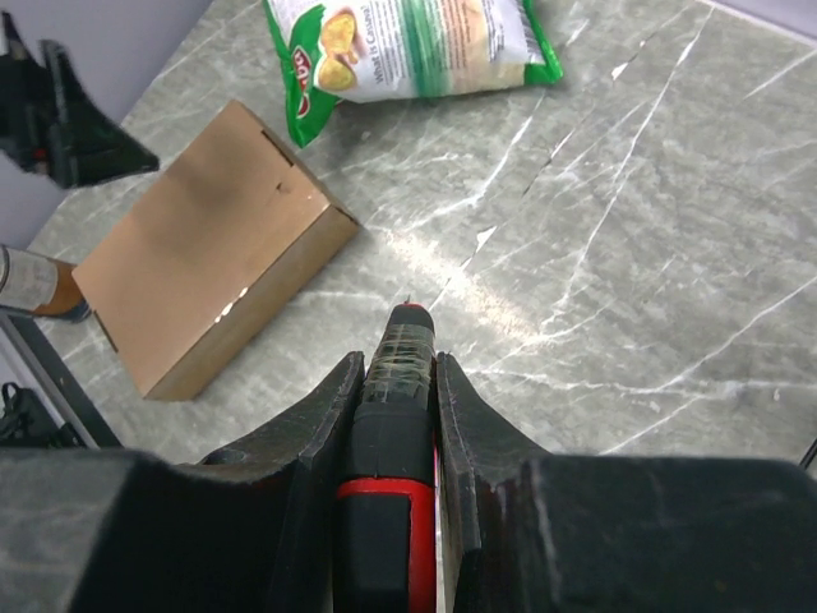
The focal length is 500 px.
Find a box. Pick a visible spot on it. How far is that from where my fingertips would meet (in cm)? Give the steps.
Where the fingertips would meet: pixel (400, 366), depth ~ 14.9 cm
Box: pixel (236, 226), depth ~ 48.2 cm
Forward = object depth - fingertip depth = 48.2 - 14.9 = 33.3 cm
Right of the fingertips ~ -16.9 cm
Down from the fingertips ~ -9.2 cm
Total distance = sqrt(forward**2 + right**2 + down**2) = sqrt(33.3**2 + (-16.9)**2 + (-9.2)**2) = 38.5 cm
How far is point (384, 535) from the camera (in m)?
0.088
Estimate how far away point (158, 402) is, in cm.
54.6
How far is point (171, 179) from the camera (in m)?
0.523
